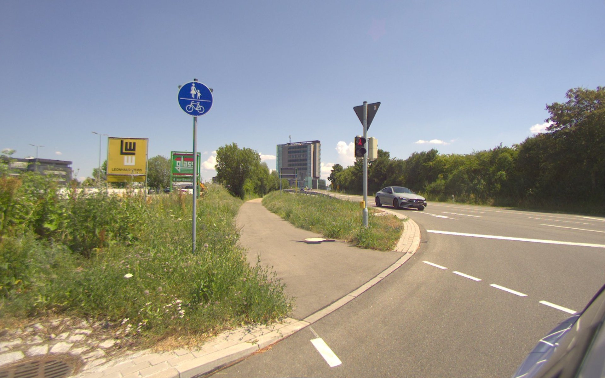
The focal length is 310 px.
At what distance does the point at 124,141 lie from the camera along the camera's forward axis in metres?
10.6

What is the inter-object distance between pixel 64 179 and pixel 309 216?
8.15m

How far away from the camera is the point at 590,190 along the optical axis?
26702mm

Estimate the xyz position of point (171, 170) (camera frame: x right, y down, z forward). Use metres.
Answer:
(-7.72, -0.88, 18.96)

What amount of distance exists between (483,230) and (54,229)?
11.3m

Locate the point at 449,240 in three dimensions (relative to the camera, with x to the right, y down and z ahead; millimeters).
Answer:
(3840, 1358, 7966)

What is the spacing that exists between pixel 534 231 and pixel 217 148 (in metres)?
41.8

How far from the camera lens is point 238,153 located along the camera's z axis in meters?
45.6

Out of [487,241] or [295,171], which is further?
[295,171]

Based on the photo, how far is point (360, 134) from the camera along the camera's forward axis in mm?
8635

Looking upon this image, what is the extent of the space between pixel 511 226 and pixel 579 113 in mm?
23474

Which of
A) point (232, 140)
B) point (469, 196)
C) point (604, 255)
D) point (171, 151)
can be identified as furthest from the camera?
point (232, 140)

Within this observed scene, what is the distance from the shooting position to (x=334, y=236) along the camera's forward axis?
951 cm

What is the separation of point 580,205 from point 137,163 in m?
34.1

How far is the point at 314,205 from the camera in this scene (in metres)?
15.6

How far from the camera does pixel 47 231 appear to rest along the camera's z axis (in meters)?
6.40

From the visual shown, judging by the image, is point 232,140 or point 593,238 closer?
point 593,238

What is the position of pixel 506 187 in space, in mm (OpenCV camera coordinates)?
(23287, 268, 34995)

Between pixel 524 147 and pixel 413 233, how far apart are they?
31.9 meters

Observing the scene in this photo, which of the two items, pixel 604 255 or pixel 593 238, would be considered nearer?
pixel 604 255

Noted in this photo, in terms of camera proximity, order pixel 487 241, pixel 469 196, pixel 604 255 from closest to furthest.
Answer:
pixel 604 255, pixel 487 241, pixel 469 196

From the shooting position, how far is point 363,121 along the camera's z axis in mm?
8937

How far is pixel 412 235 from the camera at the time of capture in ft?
26.4
